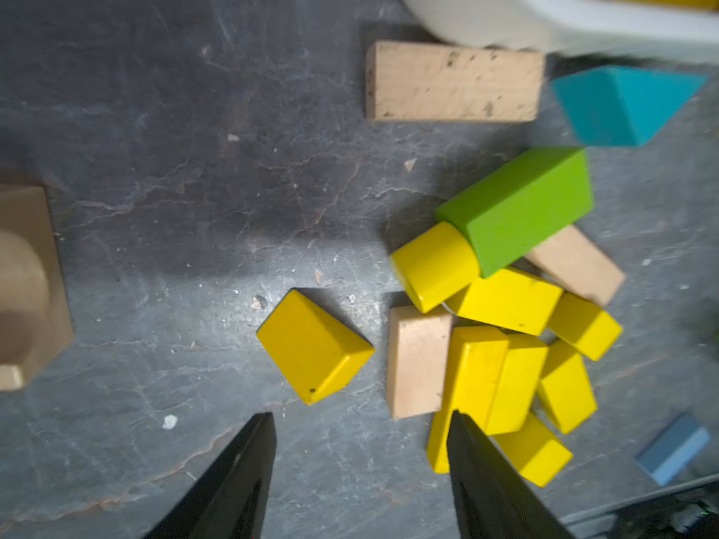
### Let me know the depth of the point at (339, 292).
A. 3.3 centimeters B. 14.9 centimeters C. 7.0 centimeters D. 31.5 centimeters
B

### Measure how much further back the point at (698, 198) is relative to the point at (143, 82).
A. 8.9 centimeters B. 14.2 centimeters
A

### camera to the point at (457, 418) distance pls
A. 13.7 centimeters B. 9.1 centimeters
B

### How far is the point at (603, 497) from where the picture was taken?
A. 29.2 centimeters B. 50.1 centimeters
A

